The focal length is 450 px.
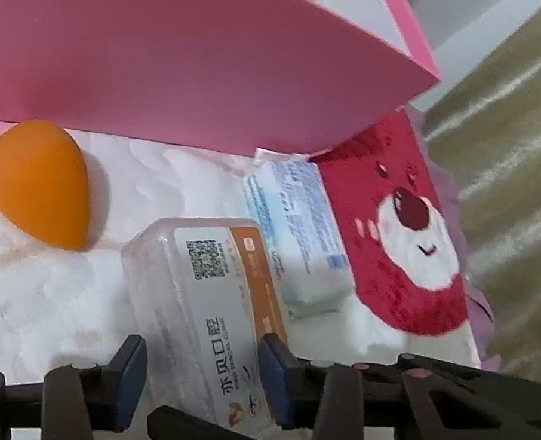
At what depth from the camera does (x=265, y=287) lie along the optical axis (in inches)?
6.88

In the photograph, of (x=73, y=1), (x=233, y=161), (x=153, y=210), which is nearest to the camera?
(x=73, y=1)

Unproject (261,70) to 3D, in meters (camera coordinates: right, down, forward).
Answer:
(-0.003, -0.062, 0.179)

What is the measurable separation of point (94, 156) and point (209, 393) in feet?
0.388

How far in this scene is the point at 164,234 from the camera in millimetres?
151

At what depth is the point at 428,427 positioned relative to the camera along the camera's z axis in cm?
7.3

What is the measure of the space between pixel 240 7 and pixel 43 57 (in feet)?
0.238

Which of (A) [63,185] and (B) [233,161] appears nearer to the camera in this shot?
(A) [63,185]

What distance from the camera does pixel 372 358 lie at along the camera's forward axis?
25.7 cm

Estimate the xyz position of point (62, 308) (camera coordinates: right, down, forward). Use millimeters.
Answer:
(-79, 34, 155)

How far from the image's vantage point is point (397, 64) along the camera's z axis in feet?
0.626

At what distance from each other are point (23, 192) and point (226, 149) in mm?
121

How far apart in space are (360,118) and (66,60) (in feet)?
0.497

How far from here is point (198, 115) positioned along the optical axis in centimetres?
20.3

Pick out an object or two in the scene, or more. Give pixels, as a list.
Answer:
- clear plastic box (196, 281)

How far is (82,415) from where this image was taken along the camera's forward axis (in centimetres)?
7.2

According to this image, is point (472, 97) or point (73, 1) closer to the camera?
point (73, 1)

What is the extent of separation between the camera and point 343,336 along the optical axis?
0.247 metres
